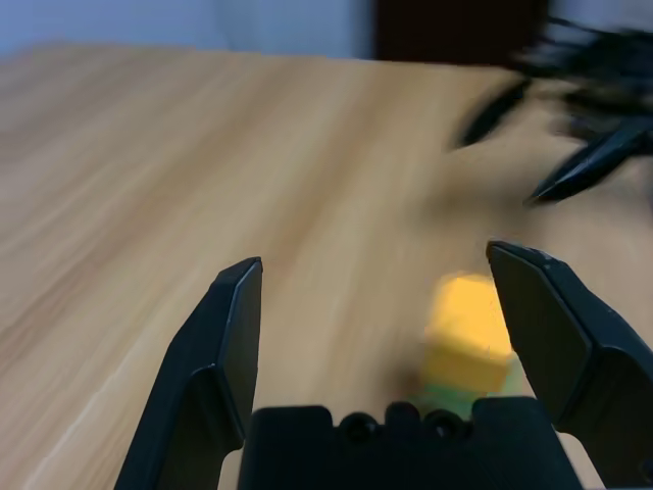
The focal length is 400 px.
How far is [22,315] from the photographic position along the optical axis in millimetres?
346

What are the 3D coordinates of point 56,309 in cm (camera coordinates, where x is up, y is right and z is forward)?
(-5.5, -23.6, 34.9)

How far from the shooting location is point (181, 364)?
77 mm

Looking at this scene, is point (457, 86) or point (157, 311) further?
point (457, 86)

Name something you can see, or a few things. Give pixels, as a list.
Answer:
- yellow block (468,332)

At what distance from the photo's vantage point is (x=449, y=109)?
558mm

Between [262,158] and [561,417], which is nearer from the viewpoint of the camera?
[561,417]

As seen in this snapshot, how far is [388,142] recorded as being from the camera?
50.8 centimetres

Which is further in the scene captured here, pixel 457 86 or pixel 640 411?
pixel 457 86

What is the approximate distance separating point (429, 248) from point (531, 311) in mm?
287

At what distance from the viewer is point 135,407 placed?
28.7cm

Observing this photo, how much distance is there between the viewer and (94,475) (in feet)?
0.834

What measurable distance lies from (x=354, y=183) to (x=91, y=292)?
0.932ft

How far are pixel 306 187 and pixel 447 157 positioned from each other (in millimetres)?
173

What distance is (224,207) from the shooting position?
1.411ft

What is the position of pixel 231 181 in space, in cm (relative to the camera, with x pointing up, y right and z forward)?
(7.5, -10.9, 45.9)

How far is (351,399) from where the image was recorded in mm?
283

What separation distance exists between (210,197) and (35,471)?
278 millimetres
